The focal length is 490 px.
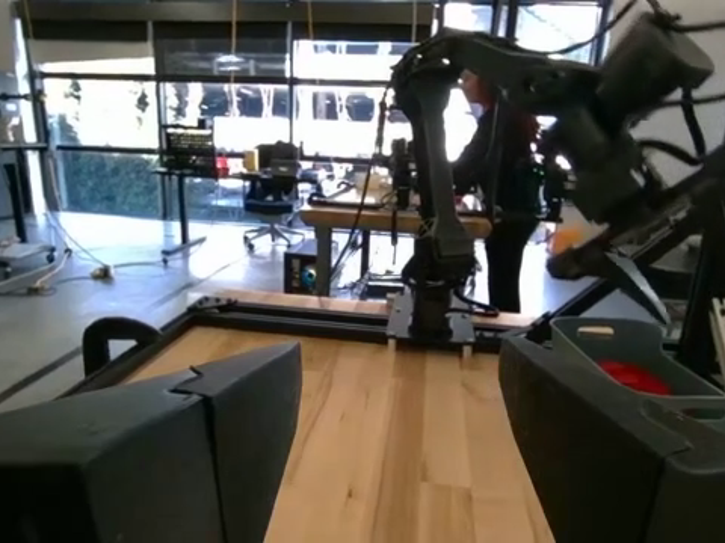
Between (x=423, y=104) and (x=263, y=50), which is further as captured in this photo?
(x=263, y=50)

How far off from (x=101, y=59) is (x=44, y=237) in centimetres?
177.6

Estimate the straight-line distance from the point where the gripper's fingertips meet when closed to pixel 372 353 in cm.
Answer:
58.0

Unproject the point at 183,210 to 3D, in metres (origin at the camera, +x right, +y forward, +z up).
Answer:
(-1.656, 4.493, 0.565)

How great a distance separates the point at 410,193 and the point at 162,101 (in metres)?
3.537

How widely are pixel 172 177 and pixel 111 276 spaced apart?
48.04 inches

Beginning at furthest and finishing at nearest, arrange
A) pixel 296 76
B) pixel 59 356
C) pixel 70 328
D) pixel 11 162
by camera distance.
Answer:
pixel 296 76 > pixel 11 162 > pixel 70 328 > pixel 59 356

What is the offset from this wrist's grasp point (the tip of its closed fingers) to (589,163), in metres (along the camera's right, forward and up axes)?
(0.195, 0.330, 0.117)

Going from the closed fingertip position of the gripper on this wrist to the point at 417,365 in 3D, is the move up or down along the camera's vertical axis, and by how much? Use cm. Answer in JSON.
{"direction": "down", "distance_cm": 10.6}

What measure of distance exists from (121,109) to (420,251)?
483.0 cm

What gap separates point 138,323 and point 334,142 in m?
4.007

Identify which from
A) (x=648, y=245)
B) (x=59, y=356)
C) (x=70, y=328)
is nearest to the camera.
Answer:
(x=648, y=245)

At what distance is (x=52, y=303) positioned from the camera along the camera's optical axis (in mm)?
3090

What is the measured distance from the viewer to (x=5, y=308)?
3.004 metres

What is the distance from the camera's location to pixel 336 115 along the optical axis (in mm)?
4412

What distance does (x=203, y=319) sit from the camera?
750 millimetres

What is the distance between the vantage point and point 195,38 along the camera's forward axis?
446.9 centimetres

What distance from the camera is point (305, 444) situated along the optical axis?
0.472m

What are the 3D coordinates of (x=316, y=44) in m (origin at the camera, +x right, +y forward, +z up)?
(-0.414, 4.370, 2.033)

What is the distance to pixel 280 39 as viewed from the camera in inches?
173.21

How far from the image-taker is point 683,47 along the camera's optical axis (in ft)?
1.298

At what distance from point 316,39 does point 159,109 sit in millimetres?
1616

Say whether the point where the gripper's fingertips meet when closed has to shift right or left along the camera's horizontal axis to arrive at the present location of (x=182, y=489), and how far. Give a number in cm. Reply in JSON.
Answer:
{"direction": "left", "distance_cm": 2.8}

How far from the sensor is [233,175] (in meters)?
3.985

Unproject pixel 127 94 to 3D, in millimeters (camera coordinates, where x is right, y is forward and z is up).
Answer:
(-2223, 4576, 1679)

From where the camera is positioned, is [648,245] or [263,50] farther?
[263,50]

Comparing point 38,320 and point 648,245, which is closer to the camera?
point 648,245
